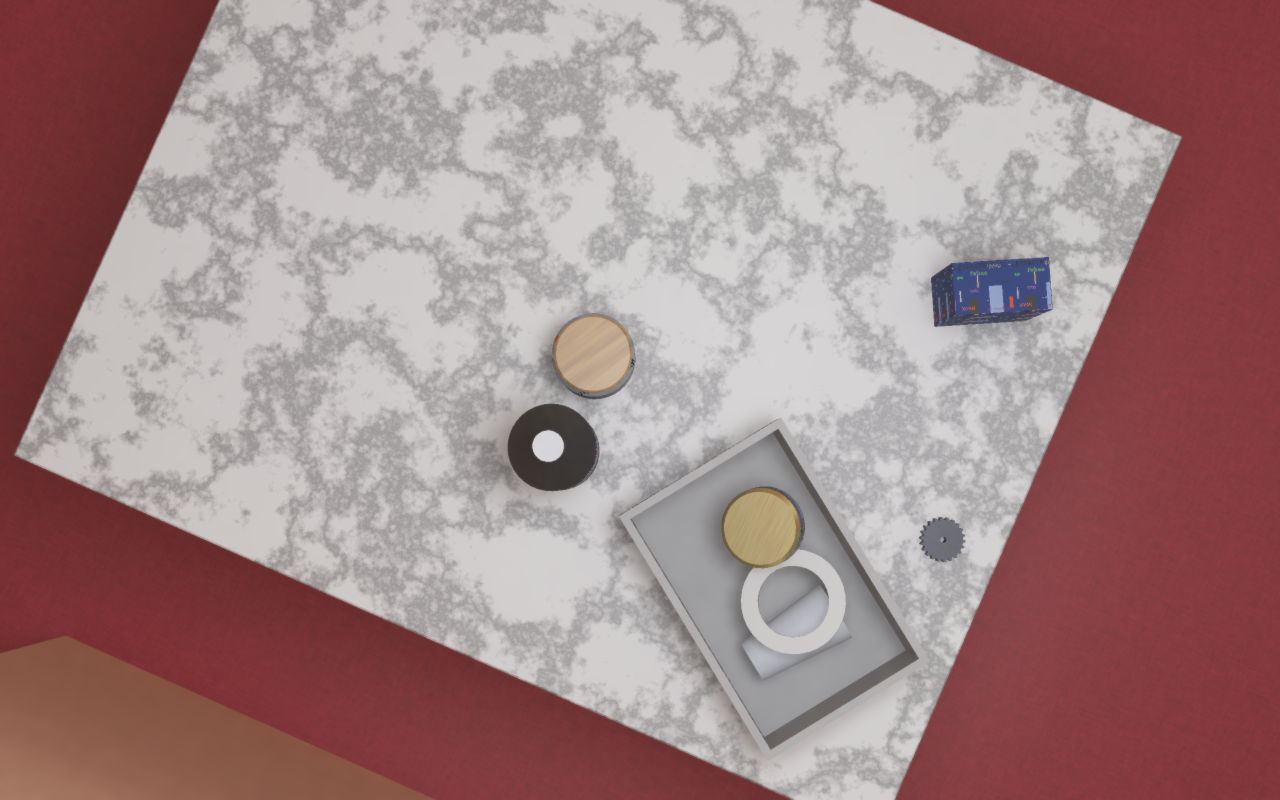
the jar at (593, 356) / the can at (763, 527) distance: 0.26m.
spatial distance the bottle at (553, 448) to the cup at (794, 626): 0.40m.
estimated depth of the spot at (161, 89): 3.14m.
